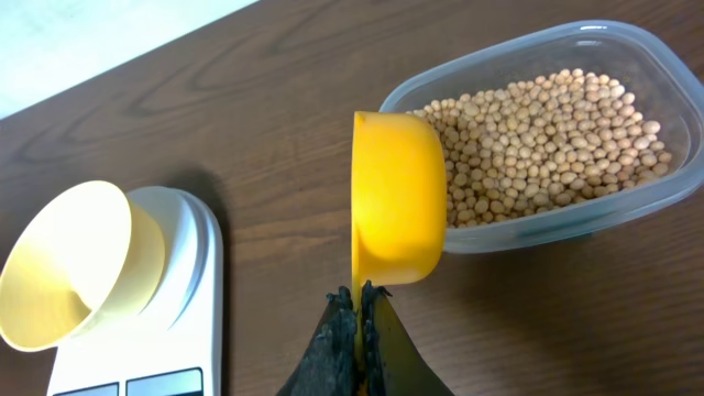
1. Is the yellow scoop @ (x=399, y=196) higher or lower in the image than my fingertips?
higher
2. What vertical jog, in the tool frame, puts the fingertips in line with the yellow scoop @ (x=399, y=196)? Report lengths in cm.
up: 2.7 cm
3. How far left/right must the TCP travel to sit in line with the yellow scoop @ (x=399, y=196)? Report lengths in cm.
right: 1.5 cm
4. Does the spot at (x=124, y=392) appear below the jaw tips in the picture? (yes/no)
yes
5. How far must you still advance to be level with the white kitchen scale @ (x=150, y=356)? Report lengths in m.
0.117 m
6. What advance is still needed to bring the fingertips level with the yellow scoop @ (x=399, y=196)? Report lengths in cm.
2.5 cm
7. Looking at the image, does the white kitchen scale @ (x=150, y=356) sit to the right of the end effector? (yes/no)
no
